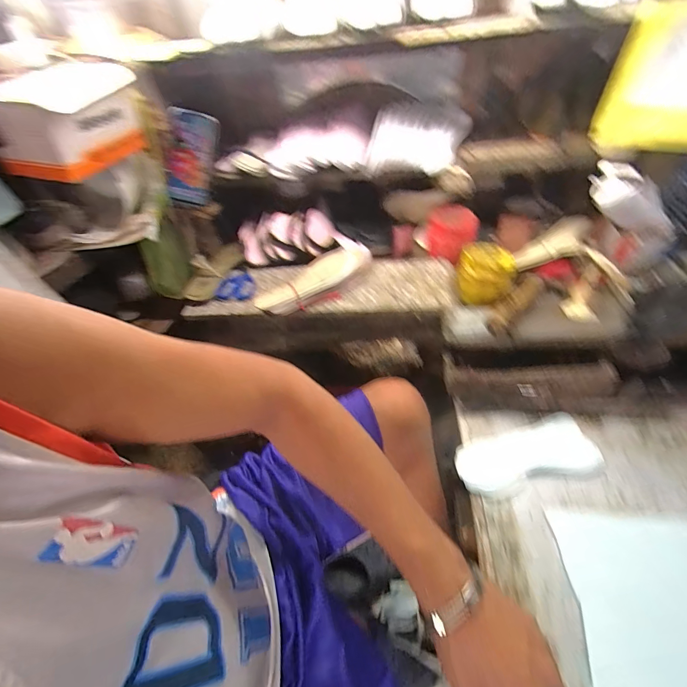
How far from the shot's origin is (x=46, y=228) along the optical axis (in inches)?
28.09

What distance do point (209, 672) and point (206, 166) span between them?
2.635 ft

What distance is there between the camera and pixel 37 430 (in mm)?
183

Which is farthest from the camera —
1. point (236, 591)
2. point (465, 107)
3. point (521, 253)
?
point (465, 107)

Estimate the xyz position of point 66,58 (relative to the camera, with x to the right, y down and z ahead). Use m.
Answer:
(-0.502, -0.517, 0.655)

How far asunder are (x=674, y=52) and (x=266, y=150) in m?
0.726

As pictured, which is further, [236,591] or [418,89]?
[418,89]

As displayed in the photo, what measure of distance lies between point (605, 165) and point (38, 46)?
3.302 feet

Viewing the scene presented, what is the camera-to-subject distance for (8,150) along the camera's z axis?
1.887 feet

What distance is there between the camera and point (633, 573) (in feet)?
2.042

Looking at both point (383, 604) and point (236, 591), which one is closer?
point (236, 591)

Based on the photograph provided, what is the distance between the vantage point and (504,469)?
626mm

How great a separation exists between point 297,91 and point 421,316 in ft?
2.667

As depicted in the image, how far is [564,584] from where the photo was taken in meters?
0.518

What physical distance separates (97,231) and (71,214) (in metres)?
0.050

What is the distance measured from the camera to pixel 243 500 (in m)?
0.497

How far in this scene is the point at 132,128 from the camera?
655 millimetres

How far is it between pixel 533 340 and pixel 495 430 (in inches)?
7.15

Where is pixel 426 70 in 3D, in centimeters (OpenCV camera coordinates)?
(20.3, -66.7, 88.3)

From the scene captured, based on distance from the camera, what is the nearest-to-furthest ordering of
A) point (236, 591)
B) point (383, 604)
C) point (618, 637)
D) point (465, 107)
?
point (236, 591)
point (618, 637)
point (383, 604)
point (465, 107)

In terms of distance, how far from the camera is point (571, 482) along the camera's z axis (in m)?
0.627

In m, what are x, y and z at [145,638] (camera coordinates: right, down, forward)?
(-0.135, 0.202, 0.248)

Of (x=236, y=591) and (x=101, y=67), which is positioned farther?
(x=101, y=67)
